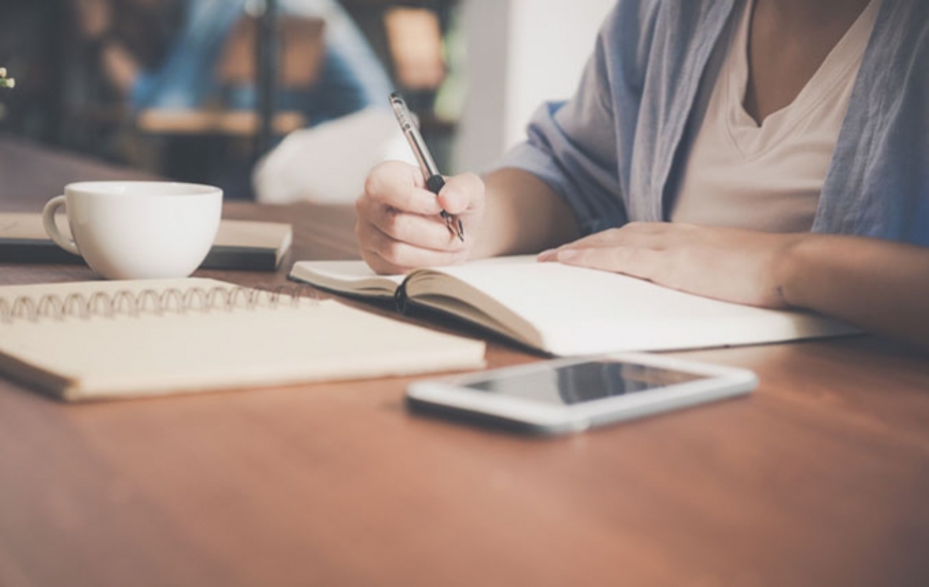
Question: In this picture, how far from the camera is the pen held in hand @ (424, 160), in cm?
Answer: 93

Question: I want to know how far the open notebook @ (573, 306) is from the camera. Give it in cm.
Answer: 77

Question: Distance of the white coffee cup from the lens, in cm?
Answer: 86

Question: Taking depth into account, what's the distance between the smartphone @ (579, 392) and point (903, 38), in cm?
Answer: 40

